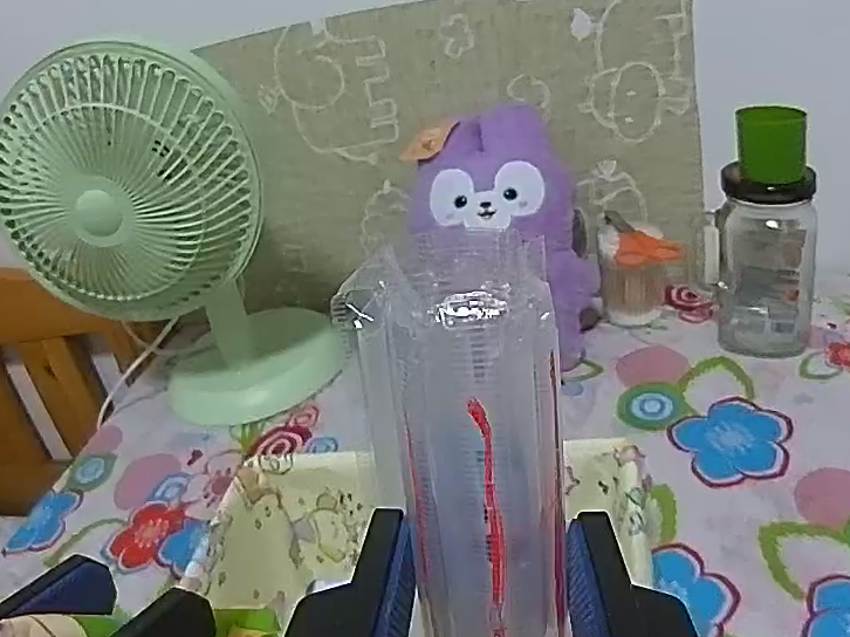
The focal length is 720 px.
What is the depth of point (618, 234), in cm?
58.3
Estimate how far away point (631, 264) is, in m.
0.562
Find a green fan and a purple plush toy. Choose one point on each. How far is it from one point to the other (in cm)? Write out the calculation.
Green fan: at (125, 191), depth ≈ 42.2 cm
Purple plush toy: at (495, 175), depth ≈ 56.1 cm
Offset in the image plane ≈ 24.5 cm
Depth offset = 56.1 − 42.2 = 13.9 cm
Total distance = √(offset in the image plane² + depth offset²) = √(24.5² + 13.9²) = 28.2 cm
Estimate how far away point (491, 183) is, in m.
0.558
